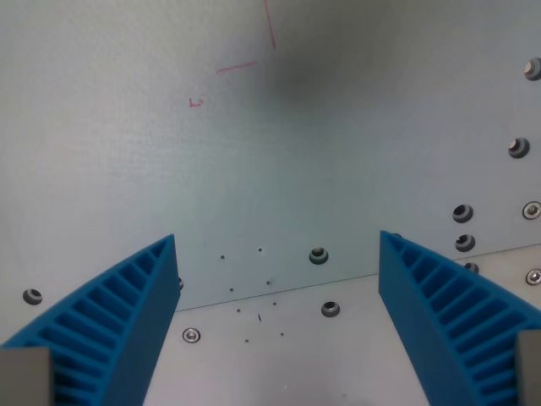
Looking through the camera, the point at column 444, row 183 is about 17.6 inches away.
Weighing the point at column 162, row 360 against the pale grey-green table plate seen at column 254, row 169 for camera distance, the nearer is the pale grey-green table plate seen at column 254, row 169.
The distance between the lens and the point at column 219, row 118 is 16.7 inches.
From where the picture was taken, the point at column 183, row 139 is about 16.9 inches away.
The actual distance between the point at column 183, row 139 and the point at column 219, row 118 is close to 1.4 inches.
The point at column 190, row 315 is at a depth of 19.3 inches.
The distance between the lens and the point at column 251, row 268 is 18.6 inches.
The point at column 9, row 159 and the pale grey-green table plate seen at column 254, row 169 are 8.1 inches apart.
